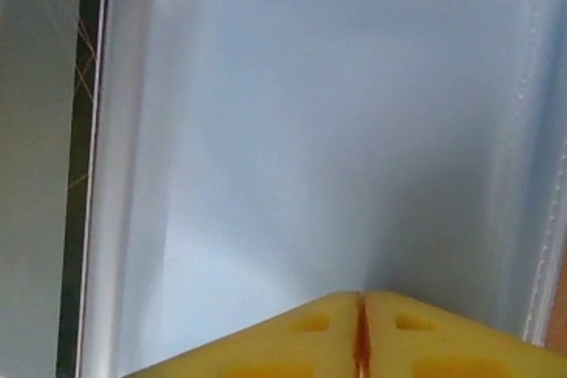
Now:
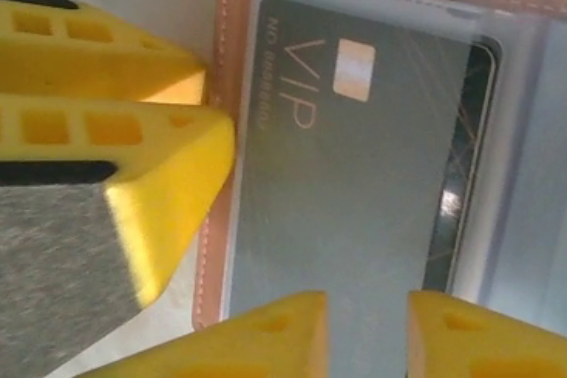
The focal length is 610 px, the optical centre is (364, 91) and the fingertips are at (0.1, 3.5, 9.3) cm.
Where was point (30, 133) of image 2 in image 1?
out of view
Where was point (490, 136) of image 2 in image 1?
[110, 48]
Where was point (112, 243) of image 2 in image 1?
out of view
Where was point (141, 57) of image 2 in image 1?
out of view
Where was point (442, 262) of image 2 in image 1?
[80, 188]
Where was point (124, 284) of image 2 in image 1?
out of view
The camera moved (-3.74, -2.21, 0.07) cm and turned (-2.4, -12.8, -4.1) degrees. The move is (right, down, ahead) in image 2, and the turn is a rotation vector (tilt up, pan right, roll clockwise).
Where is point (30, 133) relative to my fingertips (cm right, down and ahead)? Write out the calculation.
In image 1: out of view, so can't triangulate
Estimated depth ≈ 10.8 cm
Right of the camera = (x - centre x) · depth / focal length = (30 - 364) · 10.8 / 610 = -5.9 cm
Down from the camera = (y - centre y) · depth / focal length = (133 - 91) · 10.8 / 610 = 0.7 cm
Offset = (right, down, depth) - fingertips = (-5.9, 0.7, 10.8) - (0.1, 3.5, 9.3) = (-6.0, -2.8, 1.5) cm
Between the fingers? no
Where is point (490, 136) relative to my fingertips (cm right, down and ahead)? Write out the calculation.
In image 1: (110, 48)
Lens distortion: small
Without the rotation = (110, 48) rotated by (2.4, 12.8, 4.1) degrees = (262, 13)
Disparity in x = 262 - 490 = -228 px
Pixels from centre = 262 - 364 = -102 px
Depth = (focal length · move right - pixels from centre · move ahead) / disparity = (610 · (-3.74) - (-102) · 0.07) / (-228) = (-2281.4 - (-7.14)) / (-228) = -2274.26 / (-228) = 10.0 cm
Right of the camera = (x - centre x) · depth / focal length = (490 - 364) · 10.0 / 610 = 2.1 cm
Down from the camera = (y - centre y) · depth / focal length = (136 - 91) · 10.0 / 610 = 0.7 cm
Offset = (right, down, depth) - fingertips = (2.1, 0.7, 10.0) - (0.1, 3.5, 9.3) = (2.0, -2.8, 0.7) cm
Between the fingers? no
